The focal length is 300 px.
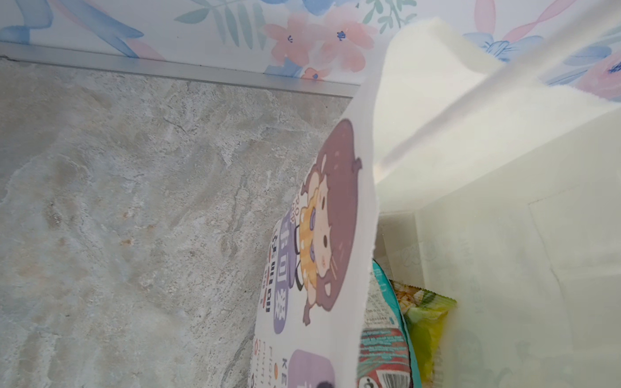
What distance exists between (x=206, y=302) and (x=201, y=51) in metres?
0.303

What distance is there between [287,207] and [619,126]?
30.0 cm

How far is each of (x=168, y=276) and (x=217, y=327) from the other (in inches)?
2.82

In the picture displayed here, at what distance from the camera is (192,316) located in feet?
1.013

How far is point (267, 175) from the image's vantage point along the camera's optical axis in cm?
38.4

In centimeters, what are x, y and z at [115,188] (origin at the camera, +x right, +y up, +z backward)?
(-20.7, 0.3, -34.7)

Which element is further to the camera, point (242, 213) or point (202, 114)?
point (202, 114)

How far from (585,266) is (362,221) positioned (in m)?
0.186

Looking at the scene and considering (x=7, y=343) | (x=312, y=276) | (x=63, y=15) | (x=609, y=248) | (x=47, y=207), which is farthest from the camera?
(x=63, y=15)

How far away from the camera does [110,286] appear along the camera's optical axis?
309 mm

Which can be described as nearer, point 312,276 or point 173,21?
point 312,276

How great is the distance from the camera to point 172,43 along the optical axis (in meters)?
0.417

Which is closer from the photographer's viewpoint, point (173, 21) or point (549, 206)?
point (549, 206)

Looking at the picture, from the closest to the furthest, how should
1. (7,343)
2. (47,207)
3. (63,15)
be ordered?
(7,343)
(47,207)
(63,15)

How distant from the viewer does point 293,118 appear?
422 millimetres

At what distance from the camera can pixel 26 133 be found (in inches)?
13.96

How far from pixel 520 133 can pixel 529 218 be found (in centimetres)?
6.2

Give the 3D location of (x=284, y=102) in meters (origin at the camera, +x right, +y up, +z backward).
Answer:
(-0.033, 0.116, -0.430)

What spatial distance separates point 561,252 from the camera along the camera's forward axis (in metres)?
0.178

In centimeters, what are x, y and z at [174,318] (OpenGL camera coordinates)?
(-13.5, -11.8, -30.6)

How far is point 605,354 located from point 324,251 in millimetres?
201

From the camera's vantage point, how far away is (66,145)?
1.170ft

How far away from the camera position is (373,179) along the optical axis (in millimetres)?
78
